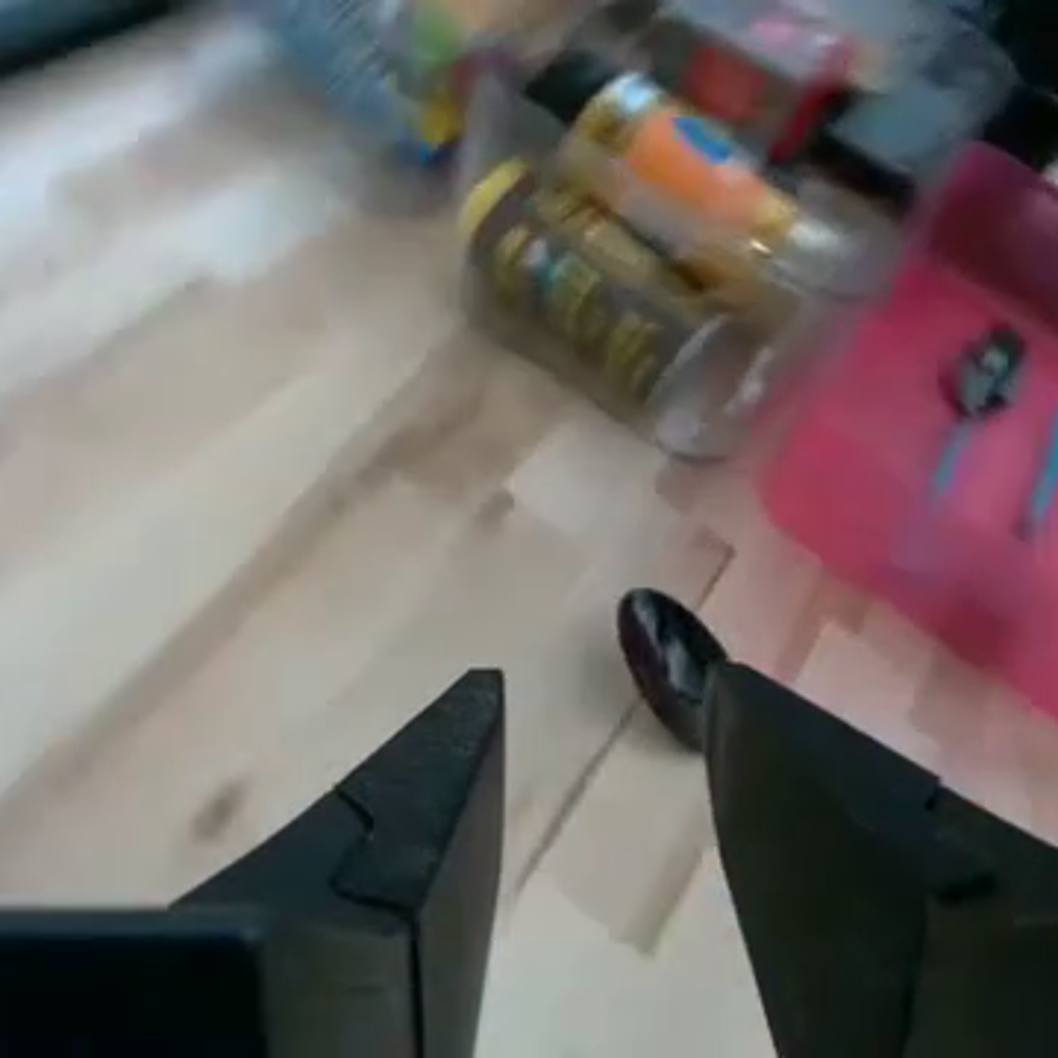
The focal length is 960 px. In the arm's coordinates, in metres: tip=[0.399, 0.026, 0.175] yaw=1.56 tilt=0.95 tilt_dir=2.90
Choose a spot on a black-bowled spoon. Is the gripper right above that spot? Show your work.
Black-bowled spoon: pixel (674, 650)
Where the gripper would land: (351, 957)
Gap right in the picture ≈ 0.094 m
Gap up in the picture ≈ 0.095 m
Picture right, in the arm's axes = (cos(yaw), sin(yaw)) = (cos(1.56), sin(1.56)) = (0.011, 1.000)
Picture up, in the arm's axes = (-sin(yaw), cos(yaw)) = (-1.000, 0.011)
Move = gap right × picture right + gap up × picture up = 0.094 × (0.011, 1.000) + 0.095 × (-1.000, 0.011) = (-0.094, 0.095) m
New position = tip + move = (0.399, 0.026) + (-0.094, 0.095) = (0.305, 0.121) m
Length of the move = √((-0.094)² + 0.095²) = 0.134 m
Lined up (within 0.02 m)? 0.134 ≥ 0.02, so no
